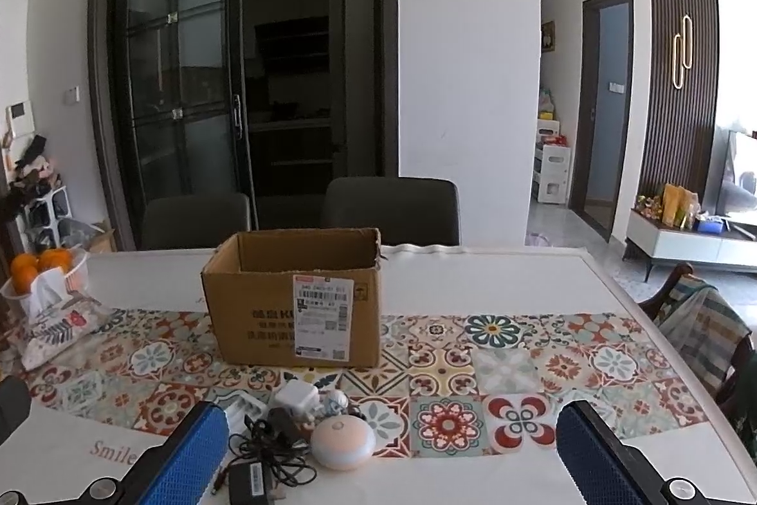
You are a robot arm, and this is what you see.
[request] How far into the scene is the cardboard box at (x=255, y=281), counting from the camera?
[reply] Around 46.8 cm.
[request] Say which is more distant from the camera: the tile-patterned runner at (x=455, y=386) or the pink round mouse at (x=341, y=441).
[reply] The tile-patterned runner.
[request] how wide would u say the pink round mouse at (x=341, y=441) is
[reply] Around 7.0 cm.
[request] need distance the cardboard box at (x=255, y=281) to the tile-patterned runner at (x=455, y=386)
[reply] Around 29.2 cm.
